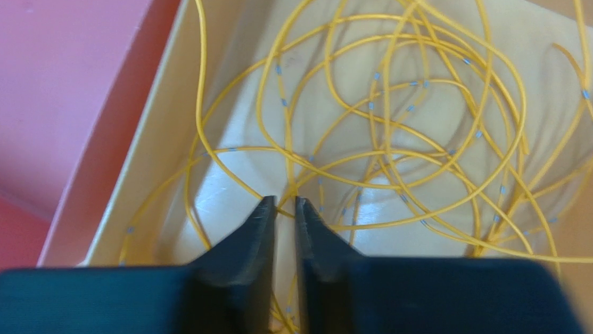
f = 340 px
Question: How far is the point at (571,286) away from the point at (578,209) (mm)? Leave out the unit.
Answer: 35

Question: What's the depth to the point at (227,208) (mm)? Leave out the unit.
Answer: 173

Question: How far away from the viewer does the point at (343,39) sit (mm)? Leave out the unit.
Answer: 162

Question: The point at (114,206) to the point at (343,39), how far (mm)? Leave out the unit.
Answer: 122

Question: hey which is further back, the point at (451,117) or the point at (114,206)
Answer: point at (451,117)

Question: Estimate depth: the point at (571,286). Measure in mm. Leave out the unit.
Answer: 142

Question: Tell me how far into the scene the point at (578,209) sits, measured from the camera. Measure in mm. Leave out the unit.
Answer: 155

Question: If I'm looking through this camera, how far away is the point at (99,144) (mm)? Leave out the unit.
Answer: 113

